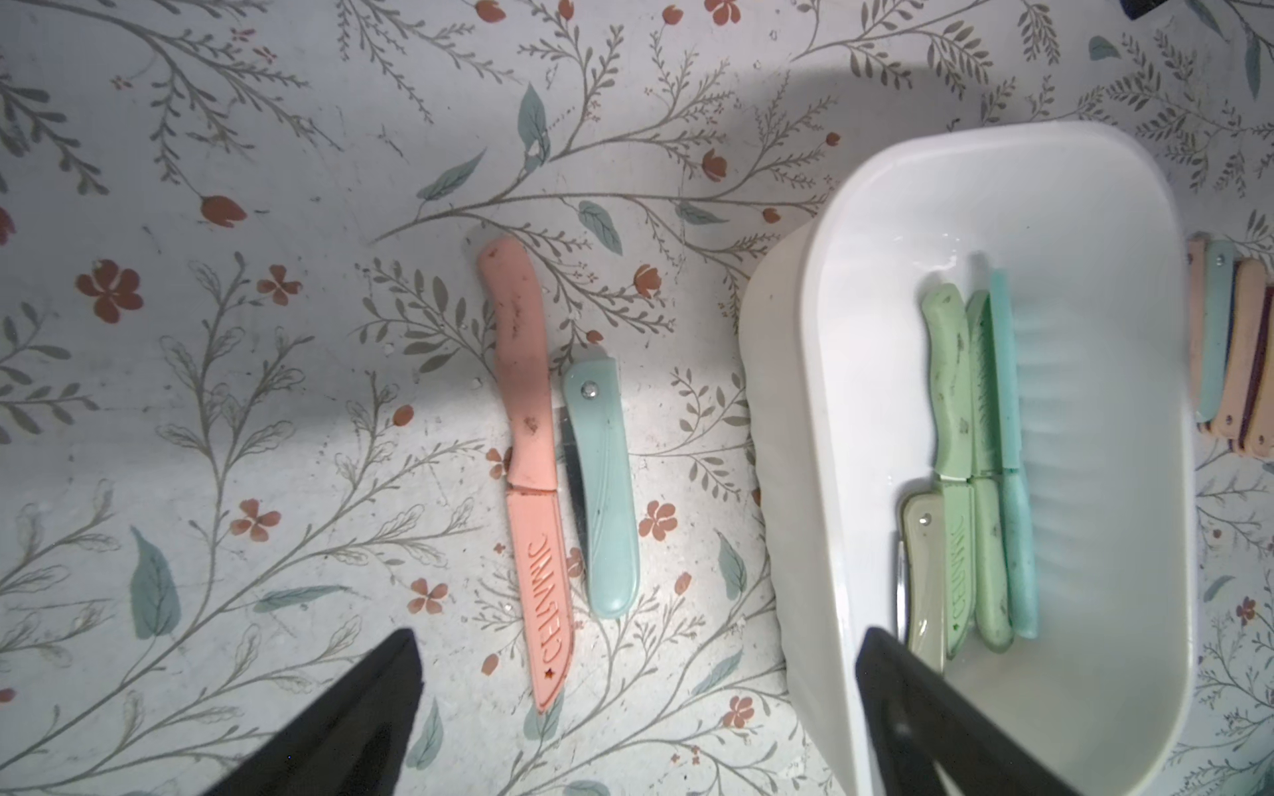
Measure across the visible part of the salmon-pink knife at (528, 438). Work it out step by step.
True size ≈ 16.4 cm
Opposite edges: (504, 237), (559, 691)
Size in the image = √((559 − 504)² + (691 − 237)²) = 457 px
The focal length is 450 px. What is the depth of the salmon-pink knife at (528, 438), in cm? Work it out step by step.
Distance = focal length × true size ÷ size in the image = 450 × 16.4 ÷ 457 = 16.1 cm
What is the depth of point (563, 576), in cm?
17.3
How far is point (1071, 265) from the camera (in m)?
0.189
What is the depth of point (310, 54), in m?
0.147
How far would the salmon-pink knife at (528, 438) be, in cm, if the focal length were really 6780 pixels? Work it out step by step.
Distance = focal length × true size ÷ size in the image = 6780 × 16.4 ÷ 457 = 243.3 cm
